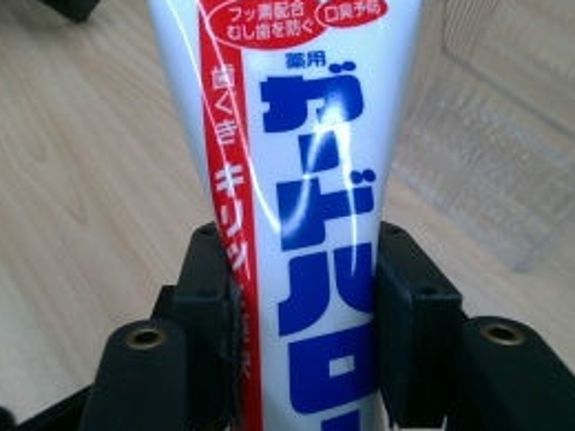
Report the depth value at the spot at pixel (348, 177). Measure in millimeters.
82
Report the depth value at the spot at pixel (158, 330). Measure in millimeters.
68
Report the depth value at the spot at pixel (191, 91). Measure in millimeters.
79
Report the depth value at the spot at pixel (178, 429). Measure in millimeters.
51
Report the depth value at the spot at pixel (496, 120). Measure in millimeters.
190
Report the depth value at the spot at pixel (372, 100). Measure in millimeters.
81
